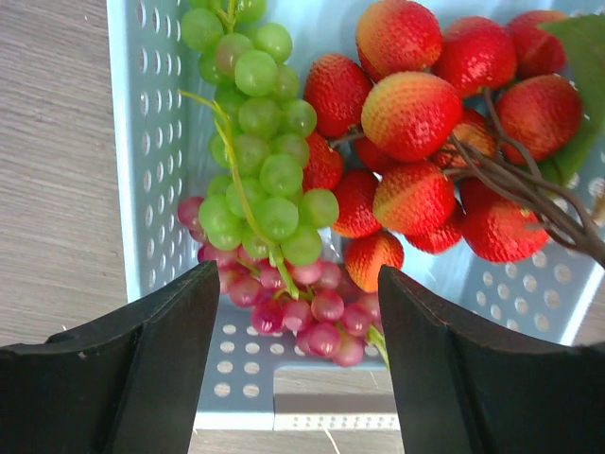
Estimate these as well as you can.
the point at x=134, y=288 depth beyond the point at x=185, y=344 = 0.044 m
the light blue perforated basket at x=142, y=170 camera depth = 0.141 m
depth to the point at x=423, y=219 = 0.166 m
camera range to the point at x=276, y=399 = 0.188 m
the point at x=321, y=65 z-depth = 0.178 m
the light blue perforated basket at x=142, y=170 to the point at x=321, y=65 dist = 0.097 m
camera-to-point at x=183, y=176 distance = 0.202 m
